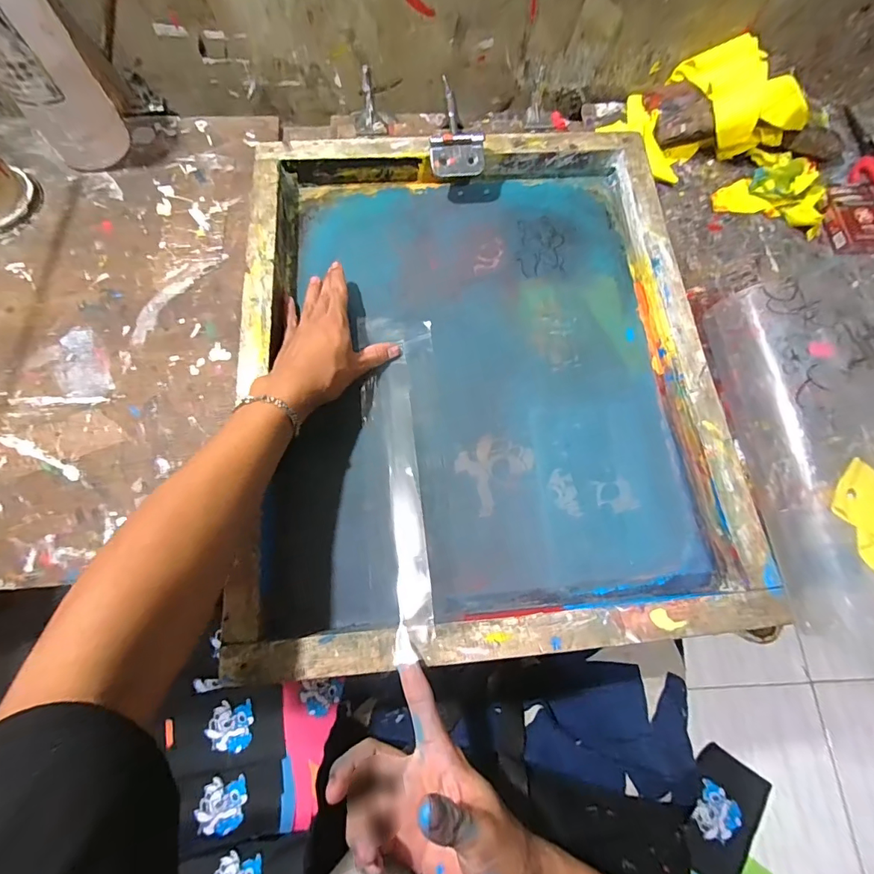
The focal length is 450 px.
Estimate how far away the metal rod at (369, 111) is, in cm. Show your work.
Endpoints: (367, 64), (367, 135)
Real size ~ 8.2 cm
Size in pixels = 135 - 64 = 71 px
Distance from the camera = focal length * real size / size in pixels = 450 * 8.2 / 71 = 52.0 cm
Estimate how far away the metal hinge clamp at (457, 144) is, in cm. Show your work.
Endpoints: (445, 75), (445, 180)
Real size ~ 12.2 cm
Size in pixels = 180 - 75 = 105 px
Distance from the camera = focal length * real size / size in pixels = 450 * 12.2 / 105 = 52.3 cm
